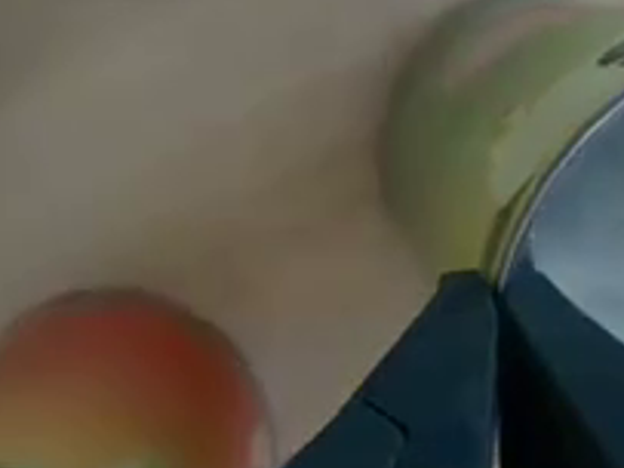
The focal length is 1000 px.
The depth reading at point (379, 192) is 209 mm.
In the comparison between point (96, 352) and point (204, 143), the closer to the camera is point (96, 352).
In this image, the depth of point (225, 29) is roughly 204 mm.
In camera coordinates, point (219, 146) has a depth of 208 mm.
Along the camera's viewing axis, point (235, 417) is 194 mm out.
